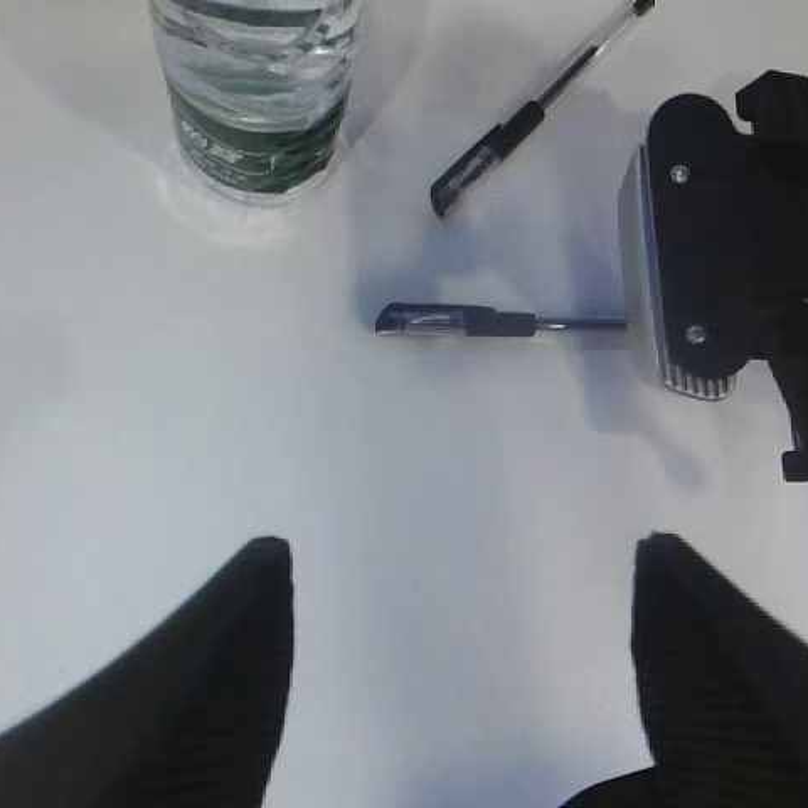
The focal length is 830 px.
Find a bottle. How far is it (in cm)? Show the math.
Location: (256, 93)
Edges: (170, 97), (347, 97)
Apparent size = 347 − 170 = 177 px
Actual size ≈ 5.5 cm
Distance = focal length × actual size / apparent size = 830 × 5.5 / 177 = 25.8 cm
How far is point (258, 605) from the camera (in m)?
0.10
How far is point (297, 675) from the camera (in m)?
0.32
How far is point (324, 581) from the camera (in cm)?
32.3
